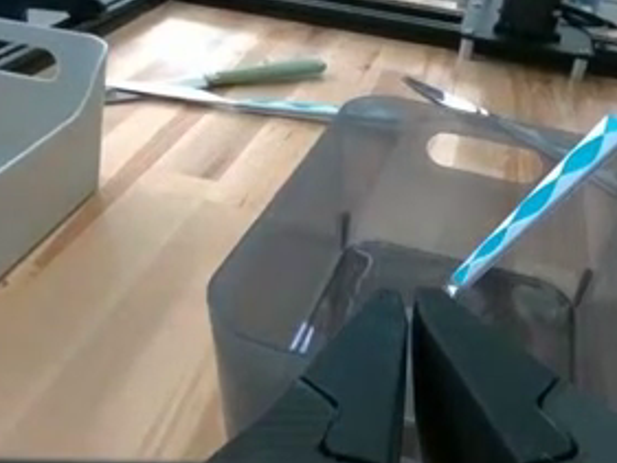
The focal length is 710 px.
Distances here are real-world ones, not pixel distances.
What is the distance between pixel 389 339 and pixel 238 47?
0.576m

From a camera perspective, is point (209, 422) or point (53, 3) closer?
point (209, 422)

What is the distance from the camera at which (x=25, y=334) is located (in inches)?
12.25

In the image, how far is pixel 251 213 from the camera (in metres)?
0.405

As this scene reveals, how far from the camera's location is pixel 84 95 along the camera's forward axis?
14.35 inches

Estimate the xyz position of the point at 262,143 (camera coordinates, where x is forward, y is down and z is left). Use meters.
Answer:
(0.477, -0.059, 0.030)

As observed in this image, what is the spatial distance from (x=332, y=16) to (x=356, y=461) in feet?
2.233

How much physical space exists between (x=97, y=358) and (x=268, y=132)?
0.758 feet

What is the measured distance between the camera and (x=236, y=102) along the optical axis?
20.70 inches

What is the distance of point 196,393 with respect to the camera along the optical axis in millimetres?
290

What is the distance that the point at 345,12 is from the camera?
69.6 centimetres

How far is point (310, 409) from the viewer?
2.66 inches

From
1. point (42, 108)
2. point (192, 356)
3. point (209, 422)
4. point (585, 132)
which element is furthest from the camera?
point (585, 132)

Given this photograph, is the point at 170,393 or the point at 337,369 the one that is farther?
the point at 170,393

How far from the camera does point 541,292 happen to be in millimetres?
362

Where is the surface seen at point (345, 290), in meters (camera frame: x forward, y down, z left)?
(0.342, 0.028, -0.018)

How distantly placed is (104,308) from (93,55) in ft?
0.458

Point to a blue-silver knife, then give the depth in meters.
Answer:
(539, 209), 0.294 meters
